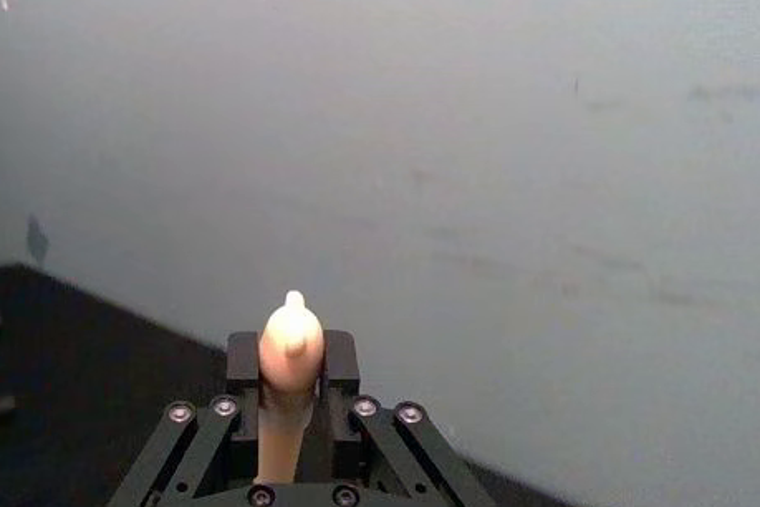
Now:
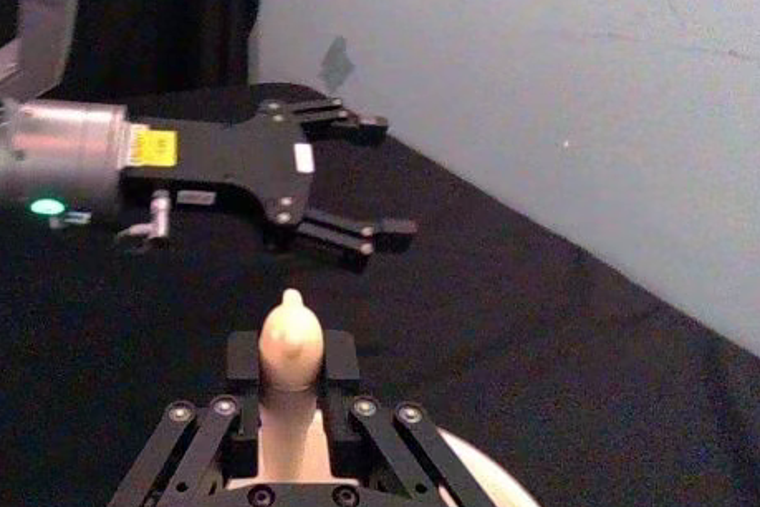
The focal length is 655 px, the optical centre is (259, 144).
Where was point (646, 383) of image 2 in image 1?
hidden
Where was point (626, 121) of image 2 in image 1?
[217, 251]
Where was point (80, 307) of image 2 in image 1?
out of view
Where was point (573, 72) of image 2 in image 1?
[179, 221]
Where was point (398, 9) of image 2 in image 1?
[64, 189]
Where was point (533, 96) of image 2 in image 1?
[164, 243]
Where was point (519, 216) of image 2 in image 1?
[180, 338]
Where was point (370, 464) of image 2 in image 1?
on the gripper
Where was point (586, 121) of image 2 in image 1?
[197, 255]
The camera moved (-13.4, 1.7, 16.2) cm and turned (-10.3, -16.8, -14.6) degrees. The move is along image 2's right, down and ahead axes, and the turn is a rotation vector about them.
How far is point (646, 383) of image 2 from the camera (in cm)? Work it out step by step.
In image 1: hidden, so can't triangulate
Depth ≈ 38.2 cm
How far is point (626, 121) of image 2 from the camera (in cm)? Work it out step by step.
In image 1: (217, 251)
Lens distortion: small
With the camera's turn undone = (217, 251) rotated by (10.3, 16.8, 14.6) degrees = (398, 144)
Disparity in x = 398 − 626 = -228 px
Pixels from centre = 398 − 259 = 139 px
Depth = (focal length × move right − pixels from centre × move ahead) ÷ disparity = (655 × (-13.4) − 139 × 16.2) ÷ (-228) = (-8777 − 2251.8) ÷ (-228) = -11028.8 ÷ (-228) = 48.4 cm
